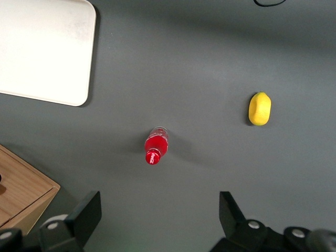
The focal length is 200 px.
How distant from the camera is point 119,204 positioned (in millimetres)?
608

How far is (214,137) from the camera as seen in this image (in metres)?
0.57

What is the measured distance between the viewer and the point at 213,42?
523 mm

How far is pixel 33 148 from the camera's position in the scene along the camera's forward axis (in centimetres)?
58.1

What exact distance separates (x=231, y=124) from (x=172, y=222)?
347 millimetres

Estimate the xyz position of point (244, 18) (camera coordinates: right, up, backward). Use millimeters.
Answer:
(188, 275, -512)

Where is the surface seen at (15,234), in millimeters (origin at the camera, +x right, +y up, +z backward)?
(-73, -51, -95)

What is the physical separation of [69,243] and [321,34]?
0.68m

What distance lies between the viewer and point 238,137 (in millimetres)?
565

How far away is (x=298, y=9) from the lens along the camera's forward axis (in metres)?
0.51

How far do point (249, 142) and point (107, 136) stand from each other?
40.1 cm

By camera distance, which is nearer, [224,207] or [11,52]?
[224,207]

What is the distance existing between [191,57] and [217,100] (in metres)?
0.14

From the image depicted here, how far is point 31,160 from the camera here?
1.928ft

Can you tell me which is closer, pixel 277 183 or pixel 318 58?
pixel 318 58

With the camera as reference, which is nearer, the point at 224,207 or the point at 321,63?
the point at 224,207

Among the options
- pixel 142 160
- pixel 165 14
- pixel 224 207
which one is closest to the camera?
pixel 224 207

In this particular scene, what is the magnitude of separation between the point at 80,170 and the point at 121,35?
395mm

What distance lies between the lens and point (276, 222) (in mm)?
610

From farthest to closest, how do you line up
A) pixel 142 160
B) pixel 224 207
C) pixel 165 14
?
1. pixel 142 160
2. pixel 165 14
3. pixel 224 207

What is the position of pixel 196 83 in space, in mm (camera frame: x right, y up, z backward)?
(70, 115, -541)

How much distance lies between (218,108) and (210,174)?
0.630ft

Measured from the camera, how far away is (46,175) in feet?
1.95
